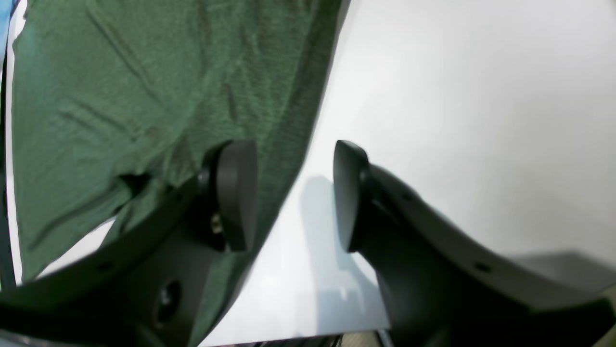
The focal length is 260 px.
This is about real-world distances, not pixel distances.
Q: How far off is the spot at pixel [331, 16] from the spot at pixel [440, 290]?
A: Roughly 17.0 cm.
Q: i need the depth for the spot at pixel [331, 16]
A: About 17.0 cm from the camera.
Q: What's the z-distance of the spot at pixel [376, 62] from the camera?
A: 15.7 cm or so.
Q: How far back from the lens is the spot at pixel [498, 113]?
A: Around 12.9 cm.
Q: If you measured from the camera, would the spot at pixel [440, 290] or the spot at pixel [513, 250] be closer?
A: Going with the spot at pixel [440, 290].
